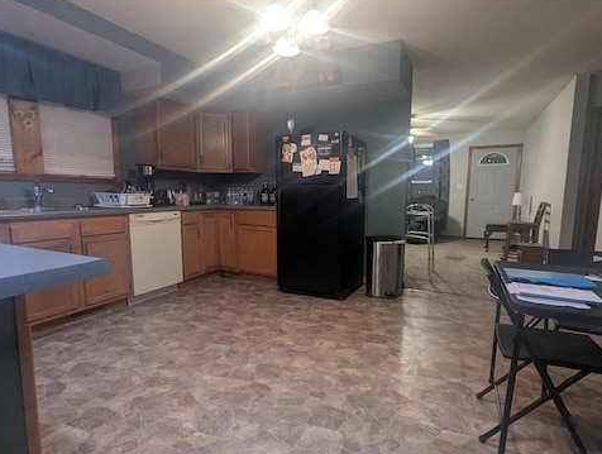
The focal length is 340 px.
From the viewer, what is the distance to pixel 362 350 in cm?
232

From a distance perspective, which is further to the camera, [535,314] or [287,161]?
[287,161]

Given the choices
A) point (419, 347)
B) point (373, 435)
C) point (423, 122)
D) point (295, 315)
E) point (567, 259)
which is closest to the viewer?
point (373, 435)

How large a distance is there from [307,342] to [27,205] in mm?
2692

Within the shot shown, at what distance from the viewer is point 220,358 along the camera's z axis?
2.20 metres

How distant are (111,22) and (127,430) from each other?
9.69ft

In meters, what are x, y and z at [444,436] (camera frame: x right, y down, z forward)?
(0.64, 0.93, 1.51)

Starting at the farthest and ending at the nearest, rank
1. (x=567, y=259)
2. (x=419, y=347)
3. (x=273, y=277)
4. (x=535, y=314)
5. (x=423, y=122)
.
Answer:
(x=423, y=122) > (x=273, y=277) > (x=419, y=347) > (x=567, y=259) > (x=535, y=314)

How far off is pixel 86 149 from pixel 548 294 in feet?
12.5

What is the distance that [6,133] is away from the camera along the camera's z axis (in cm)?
281

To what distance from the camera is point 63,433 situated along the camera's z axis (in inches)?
59.5

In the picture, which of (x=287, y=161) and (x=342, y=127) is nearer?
(x=287, y=161)

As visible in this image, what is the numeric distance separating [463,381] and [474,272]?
2965 mm

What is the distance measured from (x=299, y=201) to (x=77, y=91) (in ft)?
7.44

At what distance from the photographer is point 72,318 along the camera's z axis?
2.82 m

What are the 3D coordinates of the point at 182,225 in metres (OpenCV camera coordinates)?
(-1.26, -0.01, 3.64)

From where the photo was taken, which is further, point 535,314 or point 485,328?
point 485,328

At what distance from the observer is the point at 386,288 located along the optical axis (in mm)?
3476

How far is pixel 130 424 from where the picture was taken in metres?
1.57

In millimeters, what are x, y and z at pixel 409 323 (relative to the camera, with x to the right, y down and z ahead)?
(887, 796, 2817)

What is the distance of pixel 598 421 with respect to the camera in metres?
1.62

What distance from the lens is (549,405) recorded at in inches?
68.7

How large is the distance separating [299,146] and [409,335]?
6.47 feet
